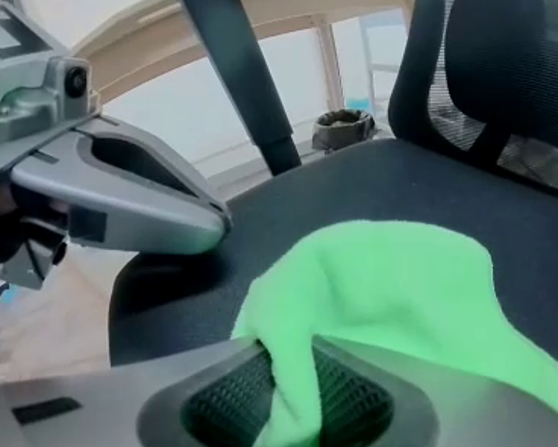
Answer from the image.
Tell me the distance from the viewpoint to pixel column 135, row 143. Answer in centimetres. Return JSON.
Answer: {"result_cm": 11.8}
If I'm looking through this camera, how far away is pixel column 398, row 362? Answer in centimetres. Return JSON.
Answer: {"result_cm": 6.8}
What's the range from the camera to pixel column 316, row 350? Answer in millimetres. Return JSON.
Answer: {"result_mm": 91}
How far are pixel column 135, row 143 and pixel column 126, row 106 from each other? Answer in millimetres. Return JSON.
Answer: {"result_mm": 1434}
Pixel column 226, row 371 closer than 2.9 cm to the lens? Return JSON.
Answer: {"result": false}
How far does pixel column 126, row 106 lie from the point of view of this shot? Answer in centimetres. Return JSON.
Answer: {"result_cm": 111.6}
